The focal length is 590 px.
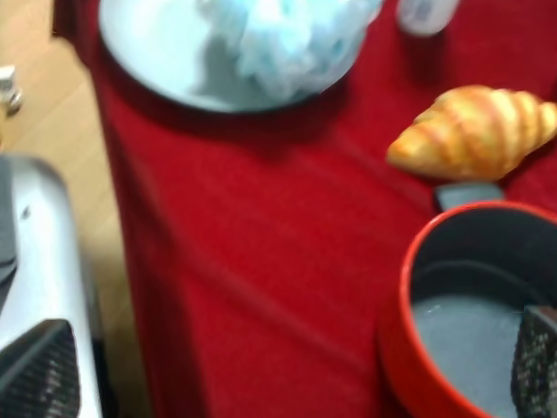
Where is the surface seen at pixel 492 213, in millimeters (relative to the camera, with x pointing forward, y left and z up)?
(384, -138, -3)

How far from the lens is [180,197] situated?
43.3 centimetres

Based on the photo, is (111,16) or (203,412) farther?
(111,16)

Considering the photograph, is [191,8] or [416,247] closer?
[416,247]

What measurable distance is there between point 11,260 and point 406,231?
267 millimetres

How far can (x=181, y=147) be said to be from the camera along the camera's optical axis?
0.458 meters

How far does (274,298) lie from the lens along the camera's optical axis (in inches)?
15.70

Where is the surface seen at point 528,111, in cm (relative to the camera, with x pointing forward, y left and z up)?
(46.4, -19.4, 7.6)

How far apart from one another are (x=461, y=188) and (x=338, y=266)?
99mm

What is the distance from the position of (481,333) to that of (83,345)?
34.8 centimetres

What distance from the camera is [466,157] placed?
0.453 m

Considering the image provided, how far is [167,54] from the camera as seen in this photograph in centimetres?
50.2

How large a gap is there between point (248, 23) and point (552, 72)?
0.302 metres

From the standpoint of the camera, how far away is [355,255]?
16.67 inches

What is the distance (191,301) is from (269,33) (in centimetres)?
19.6

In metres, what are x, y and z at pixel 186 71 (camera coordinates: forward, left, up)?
(0.494, 0.077, 0.115)

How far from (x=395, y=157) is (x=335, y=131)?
5.3 cm

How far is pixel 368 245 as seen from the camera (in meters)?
0.429

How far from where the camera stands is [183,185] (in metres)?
0.439

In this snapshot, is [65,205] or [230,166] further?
[65,205]

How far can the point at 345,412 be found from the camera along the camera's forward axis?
36.4cm
